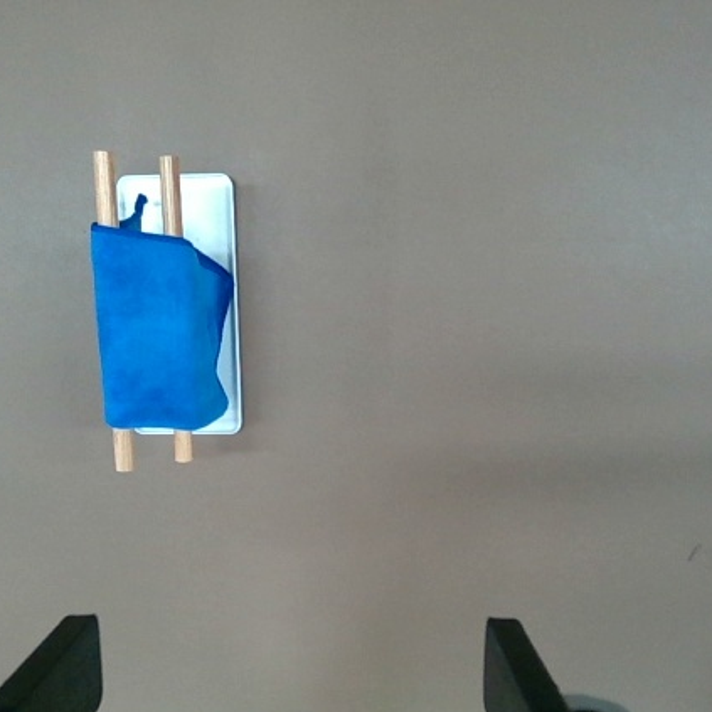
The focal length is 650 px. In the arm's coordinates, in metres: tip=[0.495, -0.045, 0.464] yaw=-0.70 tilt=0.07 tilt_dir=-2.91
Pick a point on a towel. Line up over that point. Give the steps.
Towel: at (162, 330)
Spot straight below the gripper: (343, 404)
Gap right in the image ≈ -0.135 m
Gap up in the image ≈ 0.075 m
Image right, in the arm's axes = (cos(yaw), sin(yaw)) = (cos(-0.70), sin(-0.70)) = (0.765, -0.644)
Image up, in the arm's axes = (-sin(yaw), cos(yaw)) = (0.644, 0.765)
Move = gap right × image right + gap up × image up = -0.135 × (0.765, -0.644) + 0.075 × (0.644, 0.765) = (-0.055, 0.144) m
Target = tip + move = (0.495, -0.045) + (-0.055, 0.144) = (0.440, 0.099) m
Distance to move = √((-0.055)² + 0.144²) = 0.154 m
Lined up before the move (within 0.02 m)? 0.154 ≥ 0.02, so no
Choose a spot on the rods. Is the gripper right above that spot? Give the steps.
Rods: at (120, 453)
Spot straight below the gripper: (343, 404)
Gap right in the image ≈ -0.173 m
Gap up in the image ≈ -0.019 m
Image right, in the arm's axes = (cos(yaw), sin(yaw)) = (cos(-0.70), sin(-0.70)) = (0.765, -0.644)
Image up, in the arm's axes = (-sin(yaw), cos(yaw)) = (0.644, 0.765)
Move = gap right × image right + gap up × image up = -0.173 × (0.765, -0.644) + (-0.019) × (0.644, 0.765) = (-0.145, 0.097) m
Target = tip + move = (0.495, -0.045) + (-0.145, 0.097) = (0.350, 0.052) m
Distance to move = √((-0.145)² + 0.097²) = 0.174 m
Lined up (within 0.02 m)? 0.174 ≥ 0.02, so no
